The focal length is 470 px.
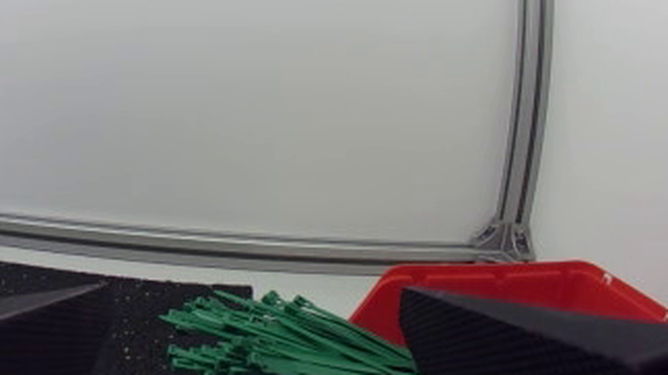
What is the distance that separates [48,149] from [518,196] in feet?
2.206

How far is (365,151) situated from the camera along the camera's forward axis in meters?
0.635

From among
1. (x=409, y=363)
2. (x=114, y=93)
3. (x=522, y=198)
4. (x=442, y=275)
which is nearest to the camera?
(x=409, y=363)

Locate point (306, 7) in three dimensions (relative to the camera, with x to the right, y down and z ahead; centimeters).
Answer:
(-3.1, -23.4, 57.9)

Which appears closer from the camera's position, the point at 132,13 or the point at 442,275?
the point at 442,275

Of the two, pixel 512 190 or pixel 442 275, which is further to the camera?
pixel 512 190

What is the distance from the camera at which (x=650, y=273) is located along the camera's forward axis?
40.3 centimetres

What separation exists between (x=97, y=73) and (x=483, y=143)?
21.52 inches

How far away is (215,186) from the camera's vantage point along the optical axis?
2.013 feet

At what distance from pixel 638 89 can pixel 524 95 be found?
197mm

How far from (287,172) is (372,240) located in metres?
0.153

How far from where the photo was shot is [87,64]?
1.803ft

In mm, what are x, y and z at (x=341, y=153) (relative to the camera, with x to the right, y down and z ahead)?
(10, -45, 630)

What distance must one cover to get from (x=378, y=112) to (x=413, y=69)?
0.254 ft

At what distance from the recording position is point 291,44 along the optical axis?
0.587m

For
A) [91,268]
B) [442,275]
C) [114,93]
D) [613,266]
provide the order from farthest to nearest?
[114,93] > [91,268] > [613,266] > [442,275]

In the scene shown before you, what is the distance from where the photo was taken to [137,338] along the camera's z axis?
37.6 centimetres

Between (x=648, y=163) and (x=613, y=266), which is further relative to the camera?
(x=613, y=266)

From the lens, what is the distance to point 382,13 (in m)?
0.595

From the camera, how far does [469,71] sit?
631mm

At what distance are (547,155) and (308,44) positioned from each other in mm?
364

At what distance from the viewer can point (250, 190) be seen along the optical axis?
62.3 centimetres

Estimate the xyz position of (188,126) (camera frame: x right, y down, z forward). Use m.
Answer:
(-0.189, -0.080, 0.591)
